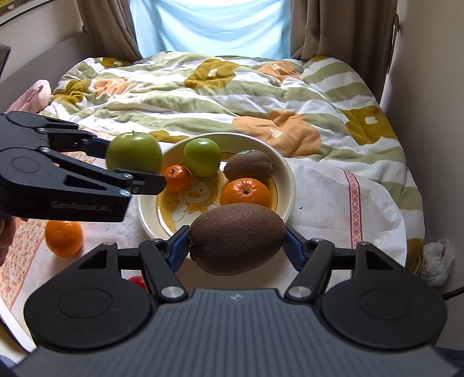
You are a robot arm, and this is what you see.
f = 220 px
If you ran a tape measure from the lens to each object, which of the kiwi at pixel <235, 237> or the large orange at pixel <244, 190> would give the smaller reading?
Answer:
The kiwi
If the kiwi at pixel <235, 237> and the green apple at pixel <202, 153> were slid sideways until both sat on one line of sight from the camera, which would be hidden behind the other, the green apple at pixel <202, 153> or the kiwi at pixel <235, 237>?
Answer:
The green apple
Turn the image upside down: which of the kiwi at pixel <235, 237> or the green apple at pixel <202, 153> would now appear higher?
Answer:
The kiwi
